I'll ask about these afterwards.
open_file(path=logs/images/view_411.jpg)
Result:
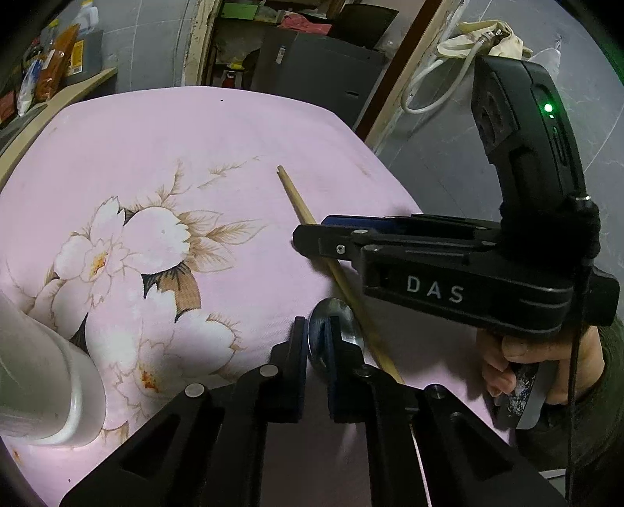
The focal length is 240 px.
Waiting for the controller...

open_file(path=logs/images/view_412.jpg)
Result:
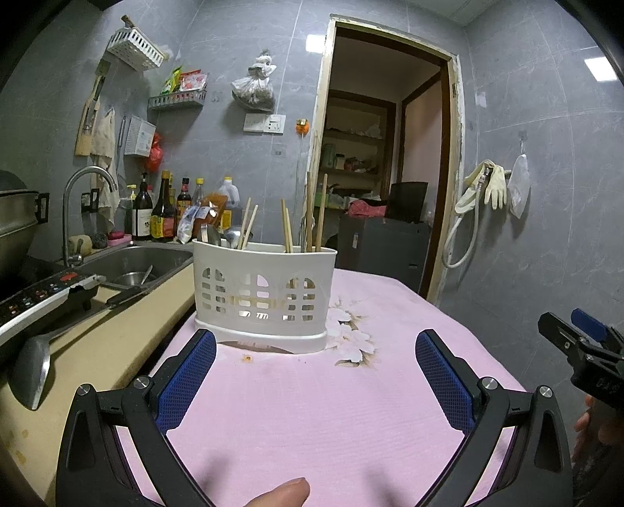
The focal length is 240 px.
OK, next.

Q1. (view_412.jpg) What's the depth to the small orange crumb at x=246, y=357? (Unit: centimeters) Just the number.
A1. 26.8

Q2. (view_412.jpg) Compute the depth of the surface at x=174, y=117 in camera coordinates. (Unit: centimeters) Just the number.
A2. 80.7

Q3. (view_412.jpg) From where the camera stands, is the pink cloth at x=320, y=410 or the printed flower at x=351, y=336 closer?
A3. pink cloth

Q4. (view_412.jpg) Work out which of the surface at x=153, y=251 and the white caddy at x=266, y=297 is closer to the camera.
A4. white caddy at x=266, y=297

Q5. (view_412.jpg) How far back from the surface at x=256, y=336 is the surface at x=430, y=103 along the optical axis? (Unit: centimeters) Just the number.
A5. 109.9

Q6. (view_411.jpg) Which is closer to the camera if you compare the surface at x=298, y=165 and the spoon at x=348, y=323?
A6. spoon at x=348, y=323

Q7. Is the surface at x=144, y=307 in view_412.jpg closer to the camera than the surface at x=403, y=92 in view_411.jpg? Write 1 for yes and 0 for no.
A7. 1

